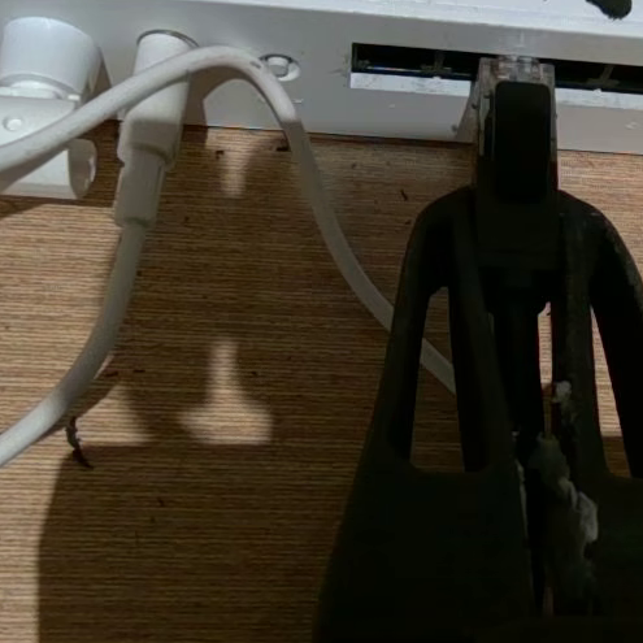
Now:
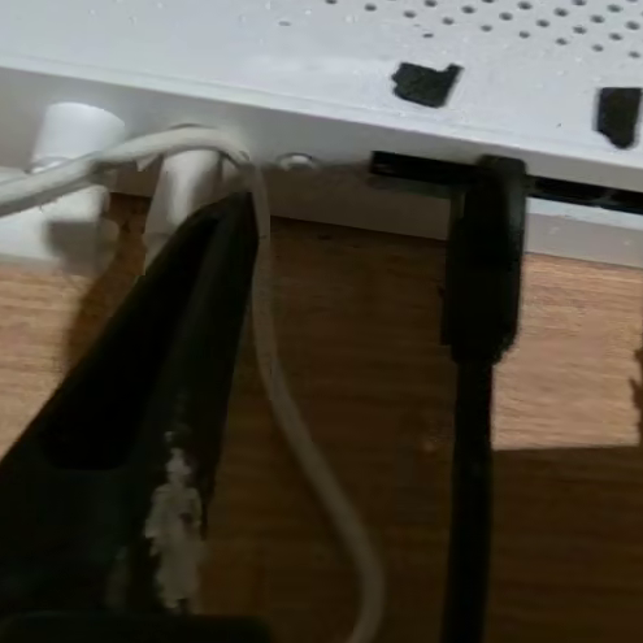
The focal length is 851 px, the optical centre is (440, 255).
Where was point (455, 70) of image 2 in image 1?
out of view
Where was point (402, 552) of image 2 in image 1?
hidden
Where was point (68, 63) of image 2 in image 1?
out of view
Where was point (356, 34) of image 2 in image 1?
out of view
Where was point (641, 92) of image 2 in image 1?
out of view
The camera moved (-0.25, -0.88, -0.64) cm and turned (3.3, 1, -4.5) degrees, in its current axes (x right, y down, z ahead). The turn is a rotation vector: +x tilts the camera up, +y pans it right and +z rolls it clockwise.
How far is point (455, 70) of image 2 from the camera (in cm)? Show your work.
In image 1: out of view, so can't triangulate
Depth ≈ 13.3 cm
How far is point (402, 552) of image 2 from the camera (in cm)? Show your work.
In image 1: hidden, so can't triangulate
Depth ≈ 13.4 cm
